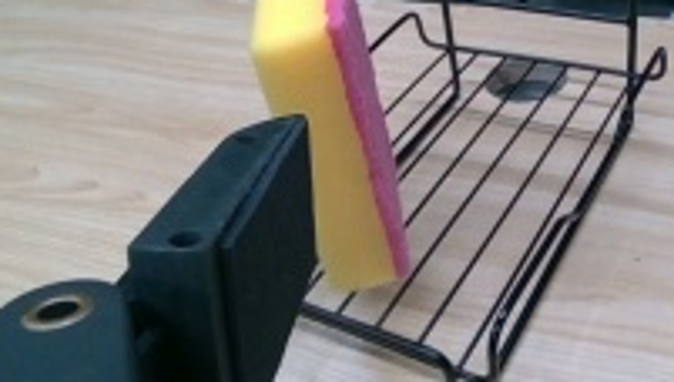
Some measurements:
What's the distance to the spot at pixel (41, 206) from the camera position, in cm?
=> 44.2 centimeters
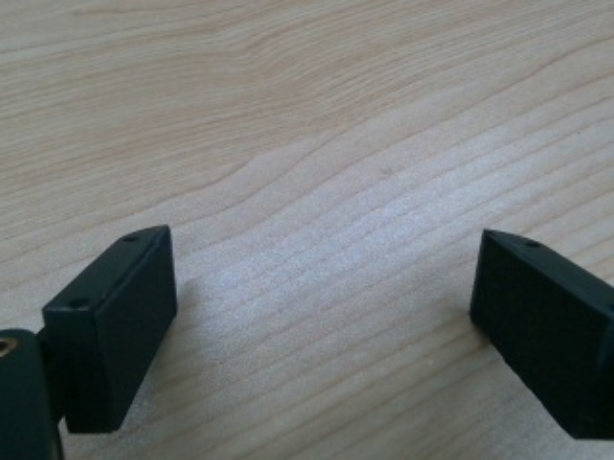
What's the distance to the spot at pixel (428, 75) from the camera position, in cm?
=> 15.2 centimeters
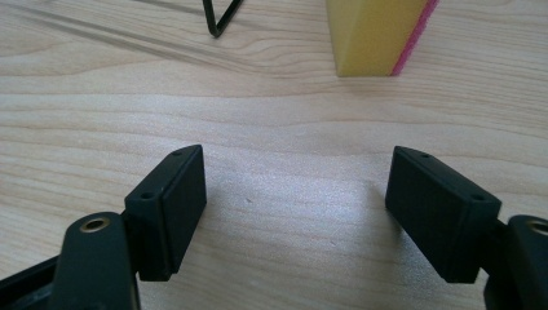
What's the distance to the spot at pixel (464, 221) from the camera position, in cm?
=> 6.2 centimeters
